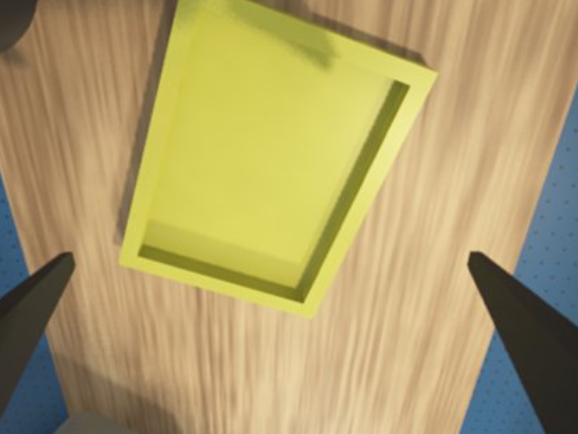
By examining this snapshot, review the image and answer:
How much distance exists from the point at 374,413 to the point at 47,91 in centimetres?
24.4

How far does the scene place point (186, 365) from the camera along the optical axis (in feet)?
0.84

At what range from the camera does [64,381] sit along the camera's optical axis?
260 millimetres

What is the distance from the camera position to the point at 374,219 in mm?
211

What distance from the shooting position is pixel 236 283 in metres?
0.21

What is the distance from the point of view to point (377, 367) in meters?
0.26

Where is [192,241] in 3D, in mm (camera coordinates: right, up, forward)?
(-45, -11, 211)

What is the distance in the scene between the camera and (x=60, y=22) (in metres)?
0.17

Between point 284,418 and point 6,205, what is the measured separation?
19.3 cm

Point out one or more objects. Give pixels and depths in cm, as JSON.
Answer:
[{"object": "tray", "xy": [264, 149], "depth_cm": 19.0}]

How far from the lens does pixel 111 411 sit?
273 millimetres

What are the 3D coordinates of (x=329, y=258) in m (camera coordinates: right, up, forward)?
(0.018, -0.018, 0.207)

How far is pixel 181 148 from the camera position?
0.19 meters
